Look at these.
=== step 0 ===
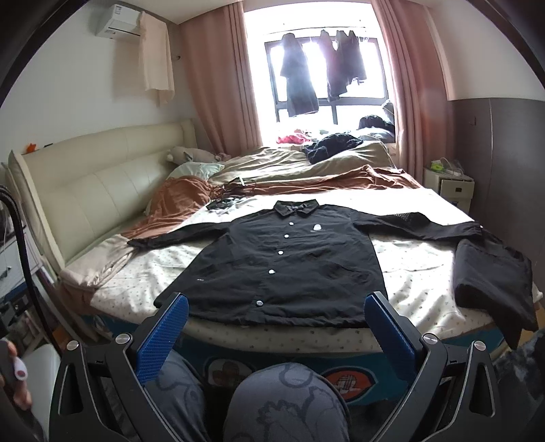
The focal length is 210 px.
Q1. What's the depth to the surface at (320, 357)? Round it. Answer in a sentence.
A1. The distance from the camera to the surface at (320, 357) is 36 centimetres.

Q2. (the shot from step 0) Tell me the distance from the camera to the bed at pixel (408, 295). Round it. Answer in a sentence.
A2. The bed at pixel (408, 295) appears at a camera distance of 36 centimetres.

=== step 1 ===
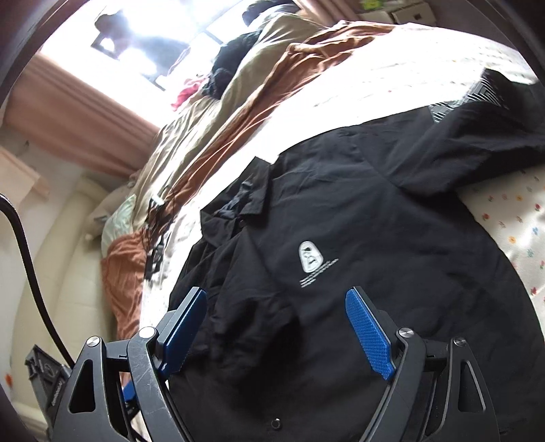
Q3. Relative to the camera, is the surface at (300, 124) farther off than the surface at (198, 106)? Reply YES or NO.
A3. NO

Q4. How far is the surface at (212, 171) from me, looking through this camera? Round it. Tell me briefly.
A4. The depth at the surface at (212, 171) is 57 centimetres.

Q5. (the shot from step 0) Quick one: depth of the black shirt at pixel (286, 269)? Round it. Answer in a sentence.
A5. Relative to the camera, the black shirt at pixel (286, 269) sits at a depth of 48 centimetres.

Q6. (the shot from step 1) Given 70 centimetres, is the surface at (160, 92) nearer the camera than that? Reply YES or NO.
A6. NO

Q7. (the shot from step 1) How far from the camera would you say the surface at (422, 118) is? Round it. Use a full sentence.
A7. The distance from the camera to the surface at (422, 118) comes out to 19 centimetres.

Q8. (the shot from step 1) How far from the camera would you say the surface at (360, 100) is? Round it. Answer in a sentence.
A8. Measured from the camera, the surface at (360, 100) is 29 centimetres away.

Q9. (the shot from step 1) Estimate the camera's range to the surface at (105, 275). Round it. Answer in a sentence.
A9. Measured from the camera, the surface at (105, 275) is 76 centimetres away.

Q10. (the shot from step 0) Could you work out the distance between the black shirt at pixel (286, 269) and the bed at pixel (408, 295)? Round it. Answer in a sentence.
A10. The distance separating the black shirt at pixel (286, 269) and the bed at pixel (408, 295) is roughly 28 centimetres.

